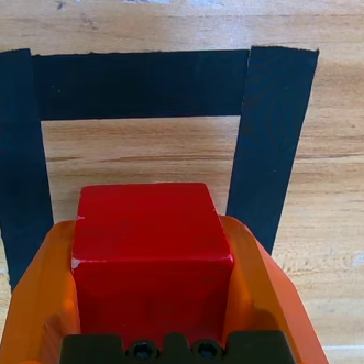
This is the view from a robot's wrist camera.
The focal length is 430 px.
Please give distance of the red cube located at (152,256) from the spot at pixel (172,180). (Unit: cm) 4.6 cm
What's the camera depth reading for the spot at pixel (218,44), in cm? 12.8 cm
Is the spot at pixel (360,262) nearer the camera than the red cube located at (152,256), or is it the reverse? The red cube located at (152,256)
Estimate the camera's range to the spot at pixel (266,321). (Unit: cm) 9.7 cm
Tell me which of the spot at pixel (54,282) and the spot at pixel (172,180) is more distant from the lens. The spot at pixel (172,180)
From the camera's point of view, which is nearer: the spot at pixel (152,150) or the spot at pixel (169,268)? The spot at pixel (169,268)
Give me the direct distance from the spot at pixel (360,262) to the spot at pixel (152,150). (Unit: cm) 9.6 cm
